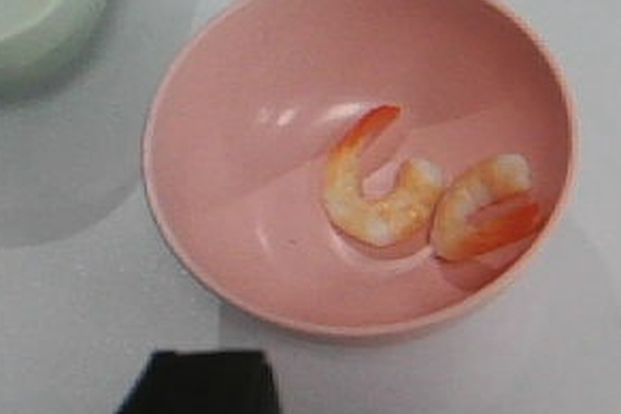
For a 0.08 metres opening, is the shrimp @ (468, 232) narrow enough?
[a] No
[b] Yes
[b] Yes
